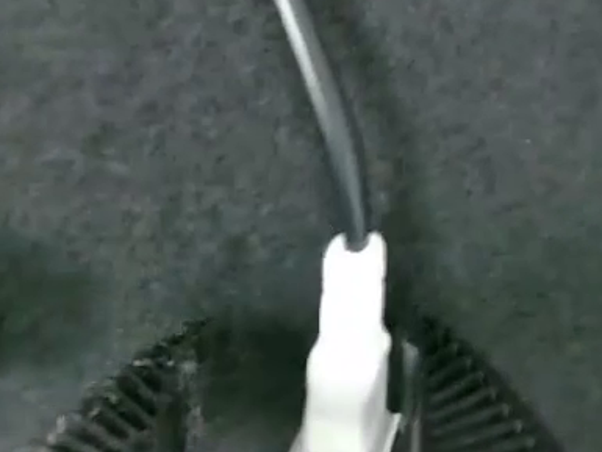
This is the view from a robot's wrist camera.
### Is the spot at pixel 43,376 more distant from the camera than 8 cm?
yes

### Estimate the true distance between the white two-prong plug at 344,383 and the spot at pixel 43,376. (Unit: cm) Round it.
Estimated: 5 cm.

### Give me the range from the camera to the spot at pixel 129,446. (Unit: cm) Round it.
10 cm, roughly.

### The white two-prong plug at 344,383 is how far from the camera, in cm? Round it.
That's 11 cm.

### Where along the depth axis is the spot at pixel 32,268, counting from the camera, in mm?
The depth is 110 mm.

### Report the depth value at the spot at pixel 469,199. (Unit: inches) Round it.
4 in or so.

